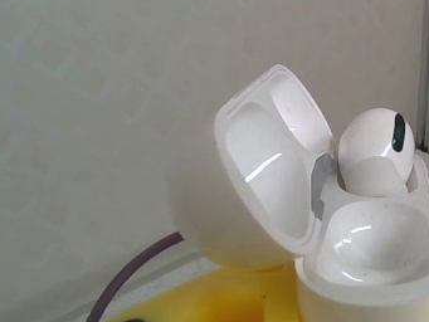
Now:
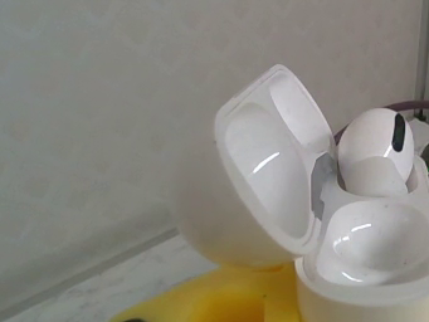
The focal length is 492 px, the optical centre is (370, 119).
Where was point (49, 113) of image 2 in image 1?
[72, 145]
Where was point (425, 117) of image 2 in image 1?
[427, 148]
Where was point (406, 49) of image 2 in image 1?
[408, 83]
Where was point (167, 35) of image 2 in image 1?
[182, 72]
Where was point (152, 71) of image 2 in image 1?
[168, 105]
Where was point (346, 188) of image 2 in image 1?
moved
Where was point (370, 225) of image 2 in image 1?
moved
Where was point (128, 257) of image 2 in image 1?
[141, 284]
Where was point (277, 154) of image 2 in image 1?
moved
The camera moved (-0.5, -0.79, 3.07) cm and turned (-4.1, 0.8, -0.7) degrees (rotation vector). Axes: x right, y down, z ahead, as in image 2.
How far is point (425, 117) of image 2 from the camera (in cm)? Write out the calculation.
Match in image 1: (427, 148)
Lens distortion: small
Without the rotation = (427, 148) rotated by (4.1, -0.8, 0.7) degrees = (420, 113)
Parallax in x = 420 - 425 = -5 px, too small to triangulate
Depth by eye ≈ 95.6 cm
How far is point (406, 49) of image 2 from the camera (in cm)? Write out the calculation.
Match in image 1: (408, 83)
Lens distortion: small
Without the rotation = (408, 83) rotated by (4.1, -0.8, 0.7) degrees = (402, 48)
Parallax in x = 402 - 406 = -4 px, too small to triangulate
Depth by eye ≈ 87.7 cm
